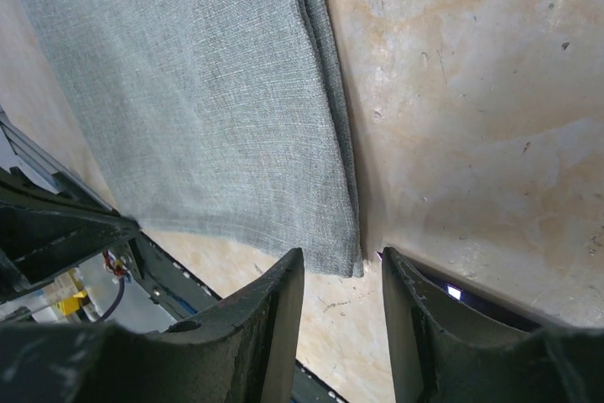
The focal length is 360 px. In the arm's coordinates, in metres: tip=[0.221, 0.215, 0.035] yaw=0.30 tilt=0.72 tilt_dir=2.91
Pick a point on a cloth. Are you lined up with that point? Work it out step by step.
Cloth: at (200, 81)
Going straight down, the gripper lands at: (375, 227)
Error right in the picture ≈ -0.110 m
Error up in the picture ≈ 0.051 m
Picture right, in the arm's axes = (cos(yaw), sin(yaw)) = (cos(0.30), sin(0.30)) = (0.955, 0.296)
Picture up, in the arm's axes = (-sin(yaw), cos(yaw)) = (-0.296, 0.955)
Move = error right · picture right + error up · picture up = -0.110 · (0.955, 0.296) + 0.051 · (-0.296, 0.955) = (-0.120, 0.016) m
New position = tip + move = (0.221, 0.215) + (-0.120, 0.016) = (0.101, 0.231) m
Length of the move = √((-0.120)² + 0.016²) = 0.121 m
Lined up (within 0.02 m)? 0.121 ≥ 0.02, so no
